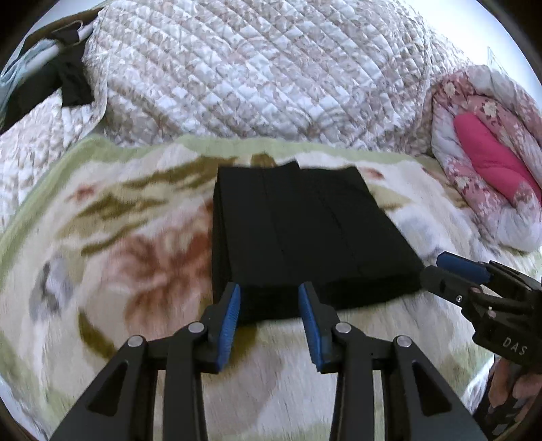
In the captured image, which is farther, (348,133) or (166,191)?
(348,133)

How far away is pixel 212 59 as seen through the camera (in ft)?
0.979

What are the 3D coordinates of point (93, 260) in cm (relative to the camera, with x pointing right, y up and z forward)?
(-17.9, -2.8, 15.7)

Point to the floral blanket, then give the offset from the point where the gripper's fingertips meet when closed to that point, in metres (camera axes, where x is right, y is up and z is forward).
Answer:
(135, 237), offset (-0.149, 0.030, 0.070)

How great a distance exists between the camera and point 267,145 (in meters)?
0.356

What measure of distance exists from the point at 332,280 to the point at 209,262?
0.112 metres

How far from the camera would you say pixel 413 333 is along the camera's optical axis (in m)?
0.145

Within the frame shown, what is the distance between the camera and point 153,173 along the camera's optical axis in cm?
25.4

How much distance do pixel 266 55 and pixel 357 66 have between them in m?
0.195

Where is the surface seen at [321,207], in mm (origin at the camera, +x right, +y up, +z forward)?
(59, 28, 221)

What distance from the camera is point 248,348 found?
140 mm

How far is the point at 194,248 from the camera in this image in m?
0.204

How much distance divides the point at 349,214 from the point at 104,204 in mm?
294

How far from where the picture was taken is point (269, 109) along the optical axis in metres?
0.367

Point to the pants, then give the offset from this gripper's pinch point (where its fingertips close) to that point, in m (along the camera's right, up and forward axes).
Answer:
[305, 231], offset (0.035, 0.037, 0.061)

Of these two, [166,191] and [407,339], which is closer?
[407,339]

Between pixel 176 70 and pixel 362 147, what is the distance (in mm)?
453

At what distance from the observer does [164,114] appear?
0.334 m

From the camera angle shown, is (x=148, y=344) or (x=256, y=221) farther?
(x=256, y=221)
